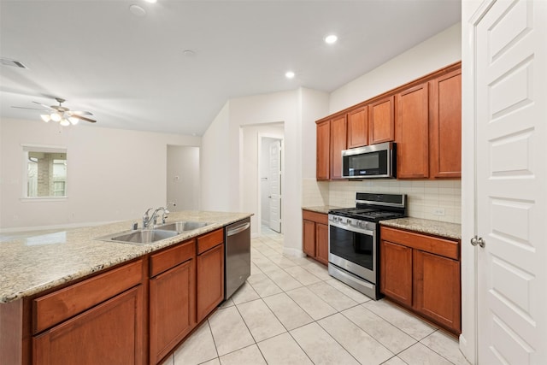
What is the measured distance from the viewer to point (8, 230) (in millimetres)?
5672

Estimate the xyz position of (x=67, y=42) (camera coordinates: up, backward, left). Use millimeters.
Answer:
(1635, -2639, 2398)

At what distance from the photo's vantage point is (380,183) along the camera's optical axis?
3.20 metres

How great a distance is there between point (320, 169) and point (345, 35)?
1967 mm

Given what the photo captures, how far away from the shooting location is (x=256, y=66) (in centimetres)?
326

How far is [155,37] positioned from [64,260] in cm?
249

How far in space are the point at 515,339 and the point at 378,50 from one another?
3036 mm

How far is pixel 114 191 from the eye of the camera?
6895mm

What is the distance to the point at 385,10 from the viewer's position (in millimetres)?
2195

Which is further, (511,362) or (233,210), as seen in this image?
(233,210)

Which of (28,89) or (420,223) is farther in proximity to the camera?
(28,89)

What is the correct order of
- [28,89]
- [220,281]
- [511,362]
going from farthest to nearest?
[28,89] → [220,281] → [511,362]

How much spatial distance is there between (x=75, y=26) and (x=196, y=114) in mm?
3285

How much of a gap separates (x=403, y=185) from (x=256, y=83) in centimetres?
274

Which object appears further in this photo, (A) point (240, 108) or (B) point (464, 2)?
(A) point (240, 108)

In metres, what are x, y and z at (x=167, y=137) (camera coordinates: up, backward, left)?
(1.54, -7.68, 3.59)

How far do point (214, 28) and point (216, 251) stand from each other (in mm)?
2355

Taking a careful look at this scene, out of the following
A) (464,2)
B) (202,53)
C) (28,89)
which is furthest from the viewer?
(28,89)

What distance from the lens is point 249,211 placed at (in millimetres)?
5539

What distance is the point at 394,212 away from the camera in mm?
2869

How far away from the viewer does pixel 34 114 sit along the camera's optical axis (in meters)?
5.39

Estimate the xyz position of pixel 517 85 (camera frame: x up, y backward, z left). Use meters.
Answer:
(0.51, -1.19, -1.28)

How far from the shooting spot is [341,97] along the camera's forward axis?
398 cm
